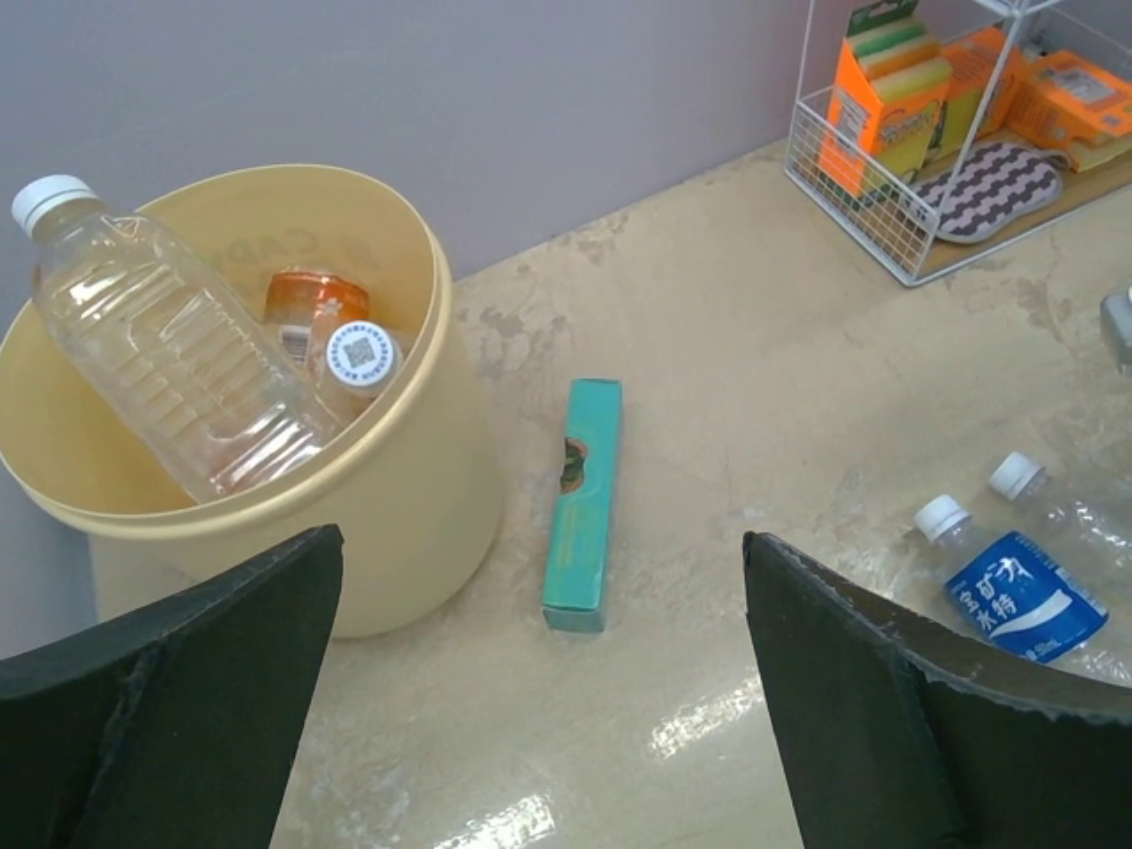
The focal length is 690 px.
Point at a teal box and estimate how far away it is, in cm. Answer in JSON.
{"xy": [584, 504], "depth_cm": 49.2}
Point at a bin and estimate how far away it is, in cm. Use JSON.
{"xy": [407, 460], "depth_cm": 34.8}
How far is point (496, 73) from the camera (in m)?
0.560
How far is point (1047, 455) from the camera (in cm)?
52.6
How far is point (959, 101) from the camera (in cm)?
63.6
